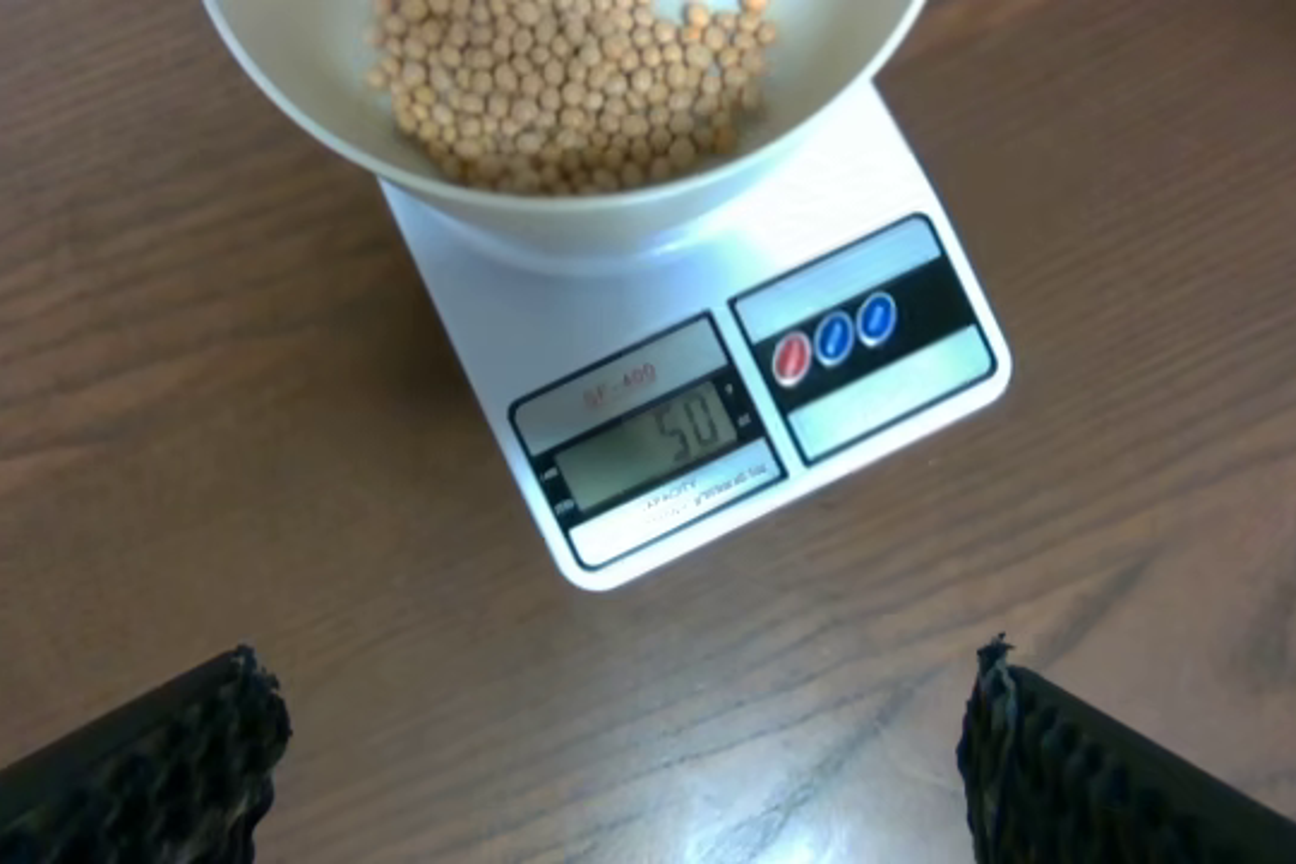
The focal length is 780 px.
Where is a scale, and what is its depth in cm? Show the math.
Pixel: (714, 370)
Edges: (478, 395), (929, 187)
Size in the image = √((929 - 478)² + (395 - 187)²) = 497 px
Real size ≈ 15.0 cm
Depth = focal length × real size / size in the image = 780 × 15.0 / 497 = 23.5 cm
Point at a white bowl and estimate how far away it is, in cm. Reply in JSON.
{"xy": [294, 39], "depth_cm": 19.0}
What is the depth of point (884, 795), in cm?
23.5
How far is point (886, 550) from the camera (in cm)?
24.4
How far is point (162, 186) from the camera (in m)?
0.263
